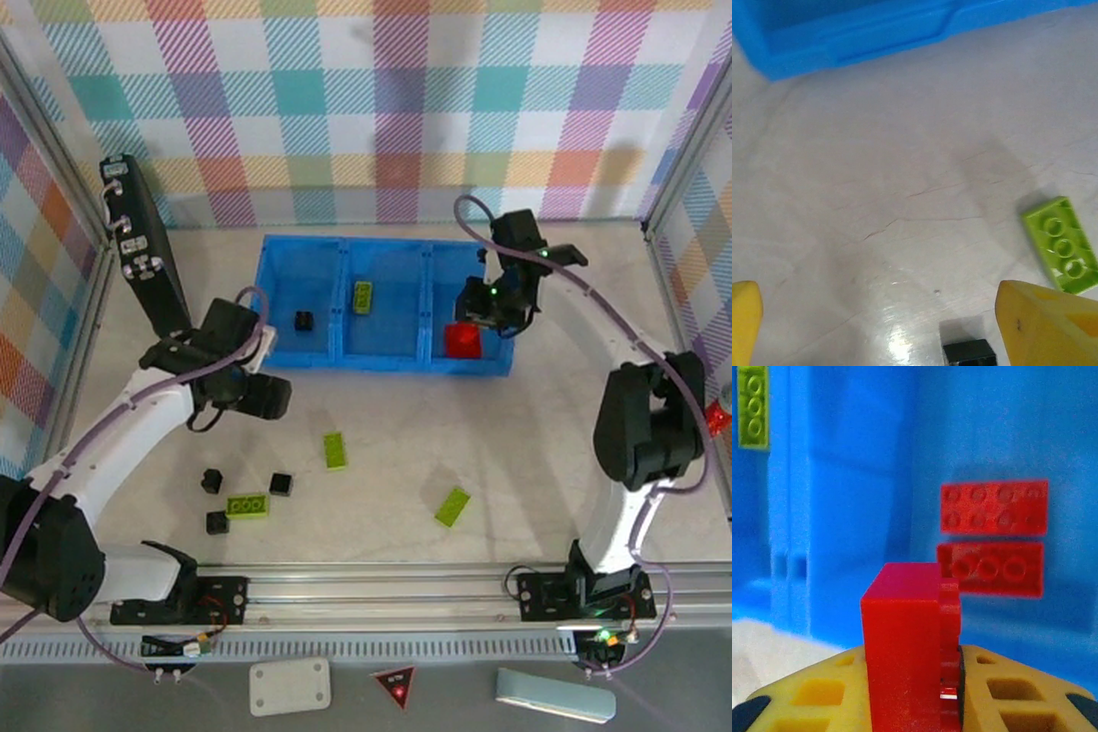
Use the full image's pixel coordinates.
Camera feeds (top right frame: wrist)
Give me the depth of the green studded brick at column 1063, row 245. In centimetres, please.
20.4 centimetres

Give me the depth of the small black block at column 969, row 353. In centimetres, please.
19.8 centimetres

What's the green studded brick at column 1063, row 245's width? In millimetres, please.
34 millimetres

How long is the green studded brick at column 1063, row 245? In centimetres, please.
6.6 centimetres

